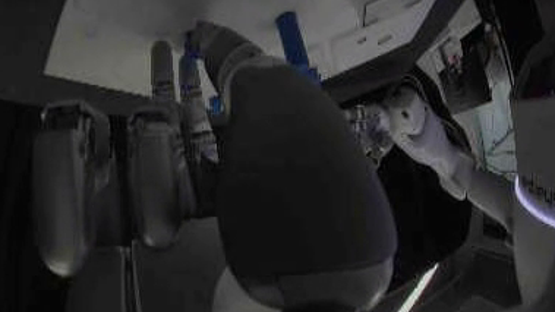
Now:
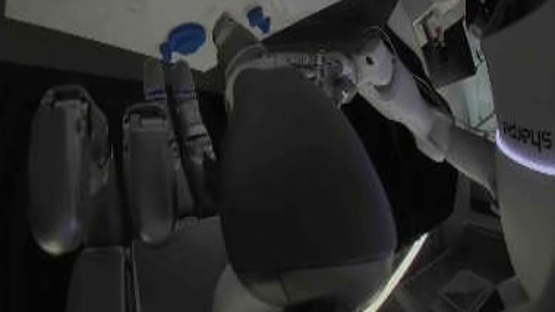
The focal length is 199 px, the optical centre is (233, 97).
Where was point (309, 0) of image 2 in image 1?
[359, 58]
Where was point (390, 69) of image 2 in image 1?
[422, 118]
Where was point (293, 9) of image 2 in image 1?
[343, 66]
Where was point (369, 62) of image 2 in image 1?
[405, 116]
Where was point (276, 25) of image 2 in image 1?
[324, 78]
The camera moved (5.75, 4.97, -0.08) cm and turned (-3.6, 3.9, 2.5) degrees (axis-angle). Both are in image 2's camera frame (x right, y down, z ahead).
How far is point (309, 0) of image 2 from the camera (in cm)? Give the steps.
Same point in image 1: (359, 58)
Lens distortion: too large to triangulate
Estimated depth ≈ 30.1 cm
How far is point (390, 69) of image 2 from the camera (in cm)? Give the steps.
Same point in image 1: (422, 118)
Lens distortion: too large to triangulate
Estimated depth ≈ 36.5 cm
